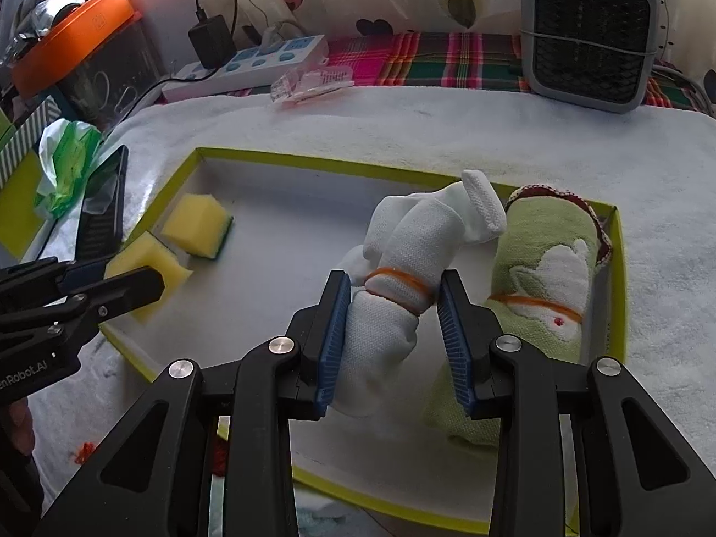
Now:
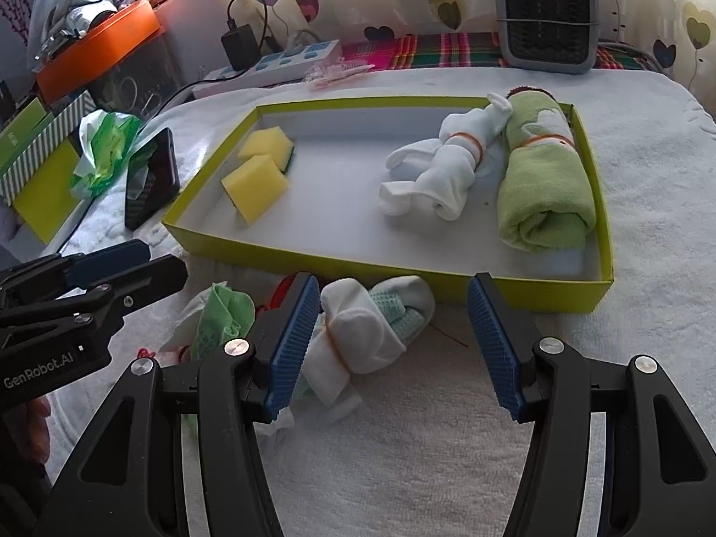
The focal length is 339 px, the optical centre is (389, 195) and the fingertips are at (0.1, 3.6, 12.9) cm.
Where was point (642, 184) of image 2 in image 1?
[677, 323]
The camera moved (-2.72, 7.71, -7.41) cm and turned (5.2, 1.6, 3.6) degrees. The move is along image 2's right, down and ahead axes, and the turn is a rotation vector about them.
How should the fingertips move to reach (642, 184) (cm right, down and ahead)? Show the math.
Match in image 1: (677, 323)
Lens distortion: too large to triangulate
Depth ≈ 19.4 cm
Right of the camera ≈ 18.1 cm
Down from the camera ≈ -0.7 cm
From the fingertips = (right, down, depth) - fingertips = (18.1, -0.7, 19.4) - (0.1, 3.6, 12.9) = (18.0, -4.3, 6.5) cm
Between the fingers? no
